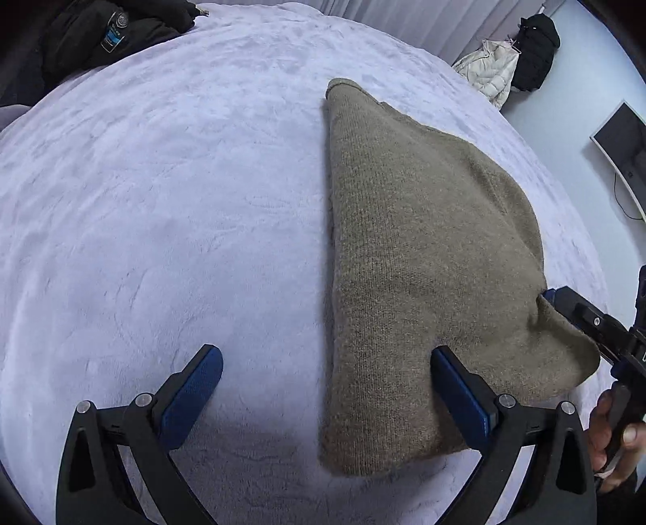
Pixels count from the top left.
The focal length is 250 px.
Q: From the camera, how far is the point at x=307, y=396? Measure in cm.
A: 9.7 cm or so.
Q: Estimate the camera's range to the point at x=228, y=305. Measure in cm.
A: 10.8 cm from the camera.
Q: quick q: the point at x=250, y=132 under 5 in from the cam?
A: no
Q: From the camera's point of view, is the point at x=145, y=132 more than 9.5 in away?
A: no
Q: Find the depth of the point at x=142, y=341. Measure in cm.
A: I'd estimate 8.5 cm.
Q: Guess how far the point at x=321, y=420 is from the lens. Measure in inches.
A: The depth is 3.7 in.
